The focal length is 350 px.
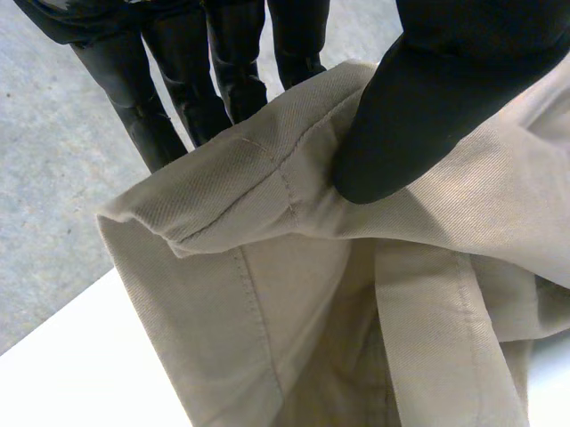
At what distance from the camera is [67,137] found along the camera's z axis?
586 millimetres

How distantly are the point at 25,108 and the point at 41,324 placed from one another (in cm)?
36.2

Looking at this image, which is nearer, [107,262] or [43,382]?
[43,382]

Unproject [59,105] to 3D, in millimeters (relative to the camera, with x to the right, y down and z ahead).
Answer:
(-375, -184, 573)

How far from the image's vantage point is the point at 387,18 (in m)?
0.945

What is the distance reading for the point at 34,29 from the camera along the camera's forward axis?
544mm

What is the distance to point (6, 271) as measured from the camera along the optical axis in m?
0.567

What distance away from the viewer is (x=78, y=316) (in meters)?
0.549

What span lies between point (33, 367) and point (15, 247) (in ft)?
0.668

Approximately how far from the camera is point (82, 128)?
1.956 ft

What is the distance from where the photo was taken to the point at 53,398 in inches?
15.51

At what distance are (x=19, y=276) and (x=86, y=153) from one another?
0.766 feet

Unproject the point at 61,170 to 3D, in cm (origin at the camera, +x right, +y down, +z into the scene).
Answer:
(-38.0, -7.8, 58.8)

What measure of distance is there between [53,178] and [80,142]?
7.4cm

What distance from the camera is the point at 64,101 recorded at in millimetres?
576

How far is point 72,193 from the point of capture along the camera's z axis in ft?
1.977

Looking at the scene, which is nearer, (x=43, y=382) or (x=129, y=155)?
(x=43, y=382)

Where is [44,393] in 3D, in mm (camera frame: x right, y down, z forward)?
(-288, 212, 413)

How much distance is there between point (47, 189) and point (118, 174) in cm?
11.3

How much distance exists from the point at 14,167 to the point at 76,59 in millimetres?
204
